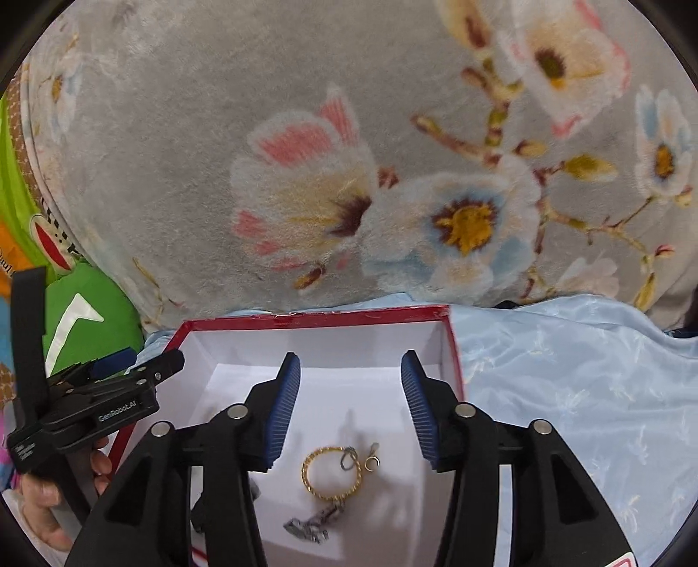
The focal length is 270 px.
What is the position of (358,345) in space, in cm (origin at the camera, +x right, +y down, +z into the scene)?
(0.8, 5.5, 27.8)

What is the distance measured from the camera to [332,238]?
288mm

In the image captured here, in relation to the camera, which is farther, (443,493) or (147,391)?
(443,493)

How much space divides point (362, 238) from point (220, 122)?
193mm

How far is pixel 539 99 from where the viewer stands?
0.482 feet

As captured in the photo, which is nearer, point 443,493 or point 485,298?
point 443,493

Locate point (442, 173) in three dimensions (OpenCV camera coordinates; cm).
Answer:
(8.4, -11.0, 22.2)

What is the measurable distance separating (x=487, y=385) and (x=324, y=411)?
0.174 m

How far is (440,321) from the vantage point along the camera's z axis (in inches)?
9.35

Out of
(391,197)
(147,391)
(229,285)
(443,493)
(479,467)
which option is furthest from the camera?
(229,285)

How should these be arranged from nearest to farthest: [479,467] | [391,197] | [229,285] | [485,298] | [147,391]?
[479,467] → [147,391] → [391,197] → [485,298] → [229,285]

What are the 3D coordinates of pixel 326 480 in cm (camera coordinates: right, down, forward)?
(-2.3, 17.4, 20.7)

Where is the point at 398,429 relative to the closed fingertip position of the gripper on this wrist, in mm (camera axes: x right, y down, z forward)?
(46, 96, 107)

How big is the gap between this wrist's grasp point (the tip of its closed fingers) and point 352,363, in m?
0.176

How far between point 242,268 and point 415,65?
304 mm

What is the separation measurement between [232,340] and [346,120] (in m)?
0.276

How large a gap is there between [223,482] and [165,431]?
2.8 centimetres

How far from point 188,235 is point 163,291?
153 mm

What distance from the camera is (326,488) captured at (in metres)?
0.200

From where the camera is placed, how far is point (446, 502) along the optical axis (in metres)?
0.168

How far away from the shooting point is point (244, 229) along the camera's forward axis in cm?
28.8

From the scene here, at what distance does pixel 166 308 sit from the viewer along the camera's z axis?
16.36 inches

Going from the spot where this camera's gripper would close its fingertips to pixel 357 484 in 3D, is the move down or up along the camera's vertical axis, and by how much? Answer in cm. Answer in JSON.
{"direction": "down", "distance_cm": 13.4}

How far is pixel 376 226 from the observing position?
0.274 m

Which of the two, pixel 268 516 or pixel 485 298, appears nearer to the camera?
pixel 268 516

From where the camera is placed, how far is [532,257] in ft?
0.906

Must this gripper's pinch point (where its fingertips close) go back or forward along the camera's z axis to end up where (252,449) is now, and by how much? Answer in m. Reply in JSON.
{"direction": "back", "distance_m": 0.064}
